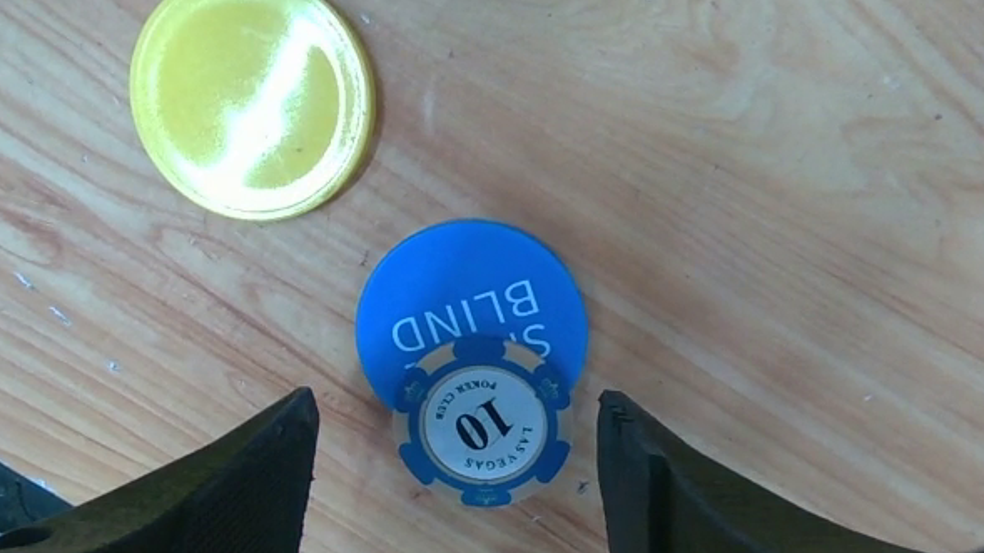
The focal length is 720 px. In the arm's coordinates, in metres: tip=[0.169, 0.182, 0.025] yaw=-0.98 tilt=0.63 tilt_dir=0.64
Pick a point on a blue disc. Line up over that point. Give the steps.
Blue disc: pixel (471, 279)
Where the gripper would land: (461, 396)
Error right in the picture ≈ 0.002 m
Error up in the picture ≈ 0.025 m
Picture right, in the arm's axes = (cos(yaw), sin(yaw)) = (cos(-0.98), sin(-0.98)) = (0.557, -0.830)
Picture up, in the arm's axes = (-sin(yaw), cos(yaw)) = (0.830, 0.557)
Move = error right * picture right + error up * picture up = 0.002 * (0.557, -0.830) + 0.025 * (0.830, 0.557) = (0.022, 0.012) m
New position = tip + move = (0.169, 0.182) + (0.022, 0.012) = (0.191, 0.194) m
Distance to move = sqrt(0.022^2 + 0.012^2) = 0.025 m
Lined up before moving (within 0.02 m)? 0.025 >= 0.02, so no
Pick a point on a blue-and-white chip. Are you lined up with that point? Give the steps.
Blue-and-white chip: pixel (481, 400)
Where the gripper would land: (461, 396)
Error right in the picture ≈ 0.005 m
Error up in the picture ≈ -0.001 m
Picture right, in the arm's axes = (cos(yaw), sin(yaw)) = (cos(-0.98), sin(-0.98)) = (0.557, -0.830)
Picture up, in the arm's axes = (-sin(yaw), cos(yaw)) = (0.830, 0.557)
Move = error right * picture right + error up * picture up = 0.005 * (0.557, -0.830) + (-0.001) * (0.830, 0.557) = (0.002, -0.005) m
New position = tip + move = (0.169, 0.182) + (0.002, -0.005) = (0.171, 0.177) m
Distance to move = sqrt(0.002^2 + (-0.005)^2) = 0.005 m
Lined up (within 0.02 m)? 0.005 < 0.02, so yes
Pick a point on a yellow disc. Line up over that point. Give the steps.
Yellow disc: pixel (251, 74)
Where the gripper would land: (461, 396)
Error right in the picture ≈ -0.042 m
Error up in the picture ≈ 0.067 m
Picture right, in the arm's axes = (cos(yaw), sin(yaw)) = (cos(-0.98), sin(-0.98)) = (0.557, -0.830)
Picture up, in the arm's axes = (-sin(yaw), cos(yaw)) = (0.830, 0.557)
Move = error right * picture right + error up * picture up = -0.042 * (0.557, -0.830) + 0.067 * (0.830, 0.557) = (0.032, 0.072) m
New position = tip + move = (0.169, 0.182) + (0.032, 0.072) = (0.201, 0.254) m
Distance to move = sqrt(0.032^2 + 0.072^2) = 0.079 m
Lined up before moving (within 0.02 m)? 0.079 >= 0.02, so no
